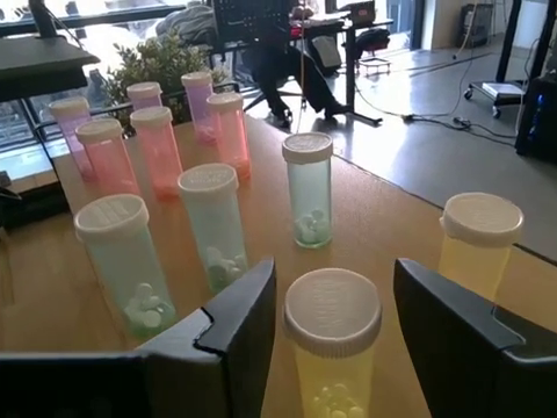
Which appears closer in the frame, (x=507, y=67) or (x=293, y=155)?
(x=293, y=155)

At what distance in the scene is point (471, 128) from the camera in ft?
8.982

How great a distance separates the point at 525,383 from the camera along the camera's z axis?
51 millimetres

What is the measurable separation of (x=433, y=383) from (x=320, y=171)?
124 mm

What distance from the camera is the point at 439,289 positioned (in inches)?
3.21

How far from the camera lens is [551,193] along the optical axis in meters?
1.939

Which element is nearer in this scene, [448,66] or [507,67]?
[507,67]

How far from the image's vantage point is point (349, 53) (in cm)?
301.2

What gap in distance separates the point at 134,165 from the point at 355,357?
1.019ft

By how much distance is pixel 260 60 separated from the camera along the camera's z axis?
8.639 ft

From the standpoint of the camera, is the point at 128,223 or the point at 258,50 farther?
the point at 258,50

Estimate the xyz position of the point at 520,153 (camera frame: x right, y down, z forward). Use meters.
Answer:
(1.587, -0.363, 2.343)

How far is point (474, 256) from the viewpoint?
128mm

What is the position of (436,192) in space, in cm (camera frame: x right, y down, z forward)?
(89.8, -9.6, 206.7)

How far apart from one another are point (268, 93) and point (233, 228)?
282.9 cm

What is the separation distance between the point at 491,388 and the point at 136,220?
128 millimetres

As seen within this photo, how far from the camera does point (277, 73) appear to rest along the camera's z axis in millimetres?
2768
